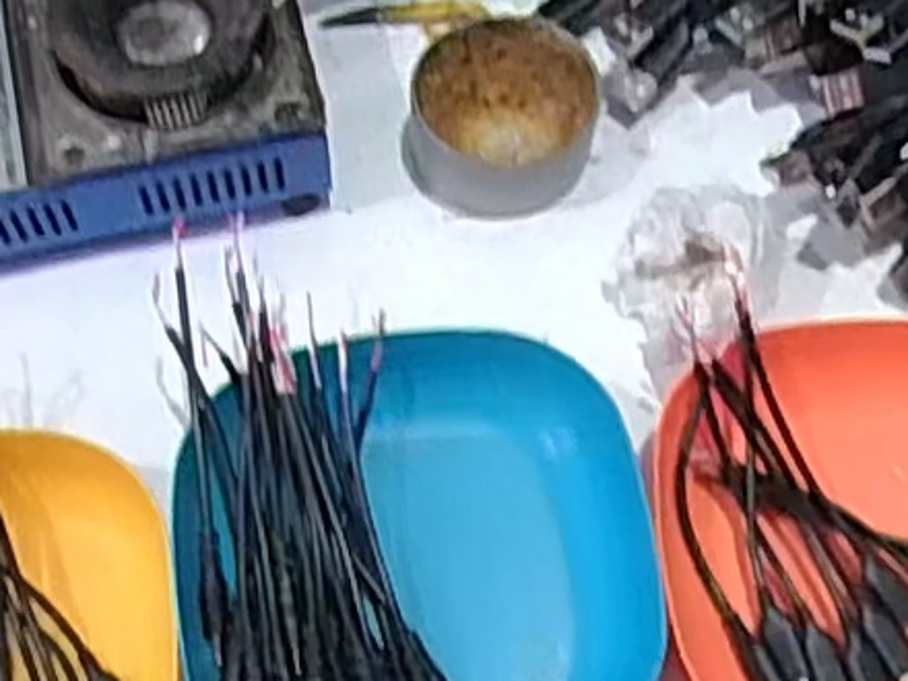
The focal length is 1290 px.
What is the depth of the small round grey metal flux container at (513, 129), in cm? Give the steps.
Opposite edges: (501, 17), (501, 219)
Actual span ≈ 7.1 cm
Span in pixels = 219 − 17 = 202 px
Distance from the camera = focal length × actual span / span in pixels = 1290 × 7.1 / 202 = 45.3 cm
